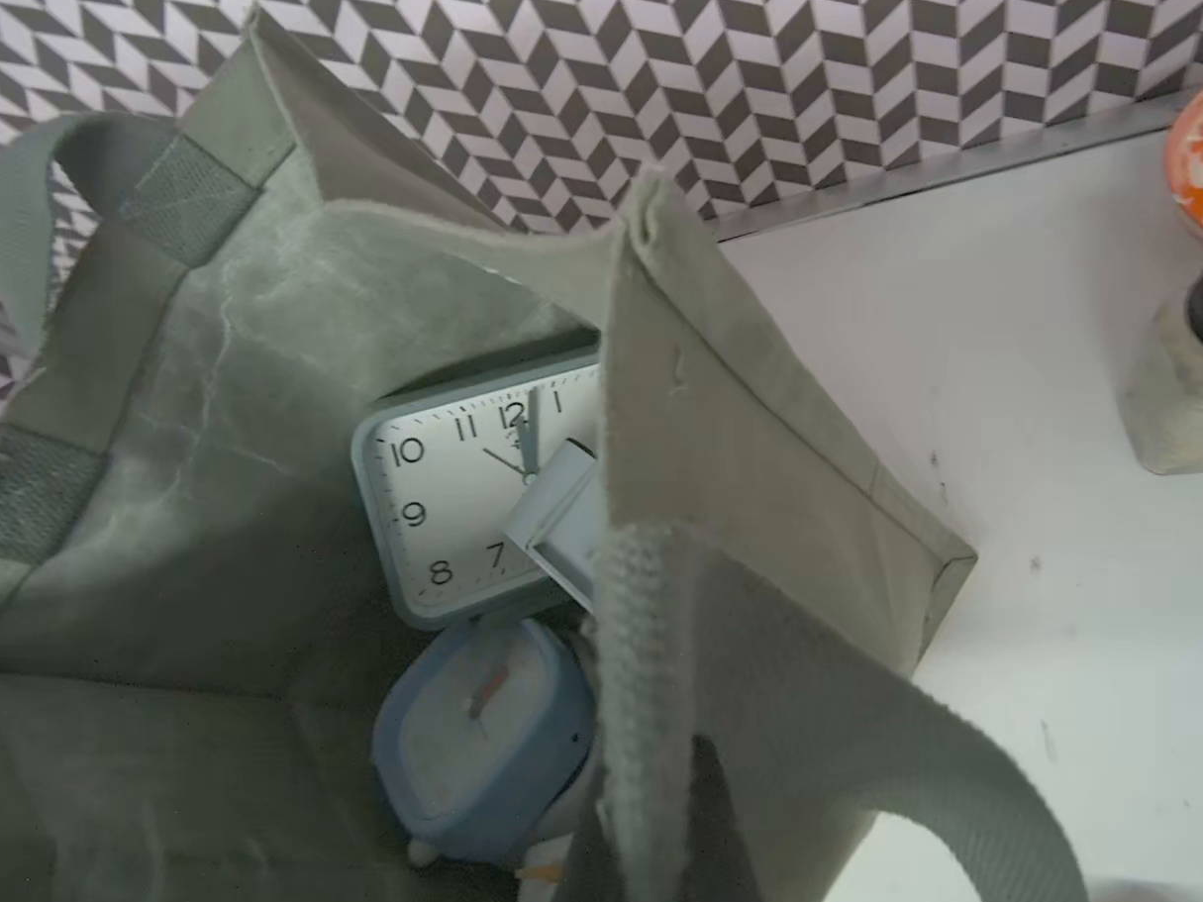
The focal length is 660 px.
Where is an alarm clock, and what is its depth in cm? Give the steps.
Pixel: (453, 446)
Endpoints: (467, 381), (524, 612)
Span in pixels = sqrt((524 - 467)^2 + (612 - 381)^2) = 238 px
Physical span ≈ 9.5 cm
Distance from the camera = focal length * physical span / span in pixels = 660 * 9.5 / 238 = 26.3 cm
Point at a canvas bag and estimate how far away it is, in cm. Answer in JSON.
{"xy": [124, 668], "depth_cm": 26.2}
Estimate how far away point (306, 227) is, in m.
0.225
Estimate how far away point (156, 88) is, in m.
0.454
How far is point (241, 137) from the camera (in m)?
0.214
